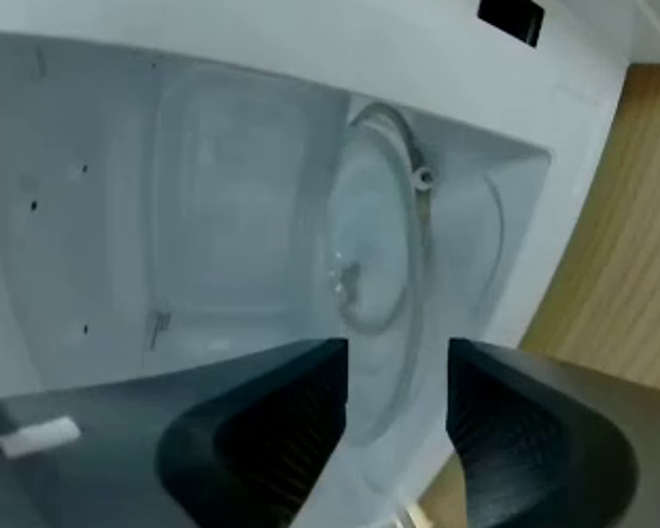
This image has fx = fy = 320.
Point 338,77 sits 5.9cm from the camera.
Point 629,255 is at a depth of 9.7cm.
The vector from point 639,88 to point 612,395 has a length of 12.2cm.
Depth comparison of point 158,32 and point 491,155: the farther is point 491,155.
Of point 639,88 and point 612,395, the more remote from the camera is point 639,88.
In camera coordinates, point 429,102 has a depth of 6.6cm.
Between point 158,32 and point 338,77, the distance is 3.6cm.
